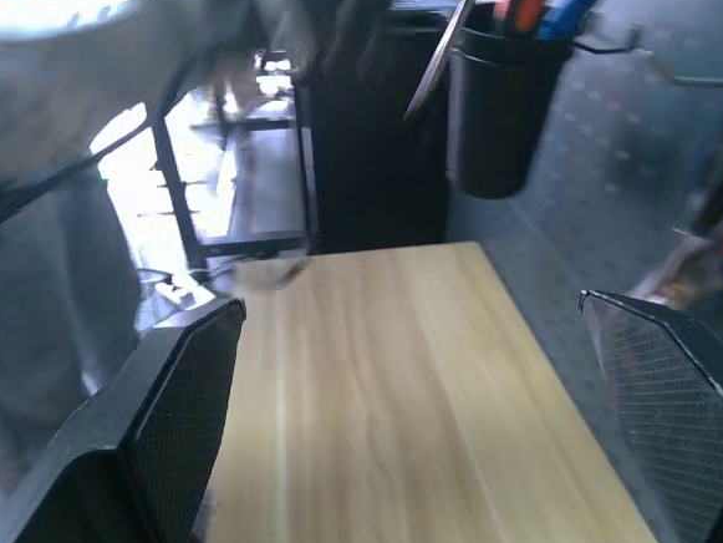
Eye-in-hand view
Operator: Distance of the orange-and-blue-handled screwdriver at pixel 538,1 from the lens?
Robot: 25.8 cm.
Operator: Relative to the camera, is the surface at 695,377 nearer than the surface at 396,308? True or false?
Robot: True.
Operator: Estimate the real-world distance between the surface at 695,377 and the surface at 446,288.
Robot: 46.9 cm.
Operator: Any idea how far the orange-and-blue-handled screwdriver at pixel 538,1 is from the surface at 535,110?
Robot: 6.7 cm.
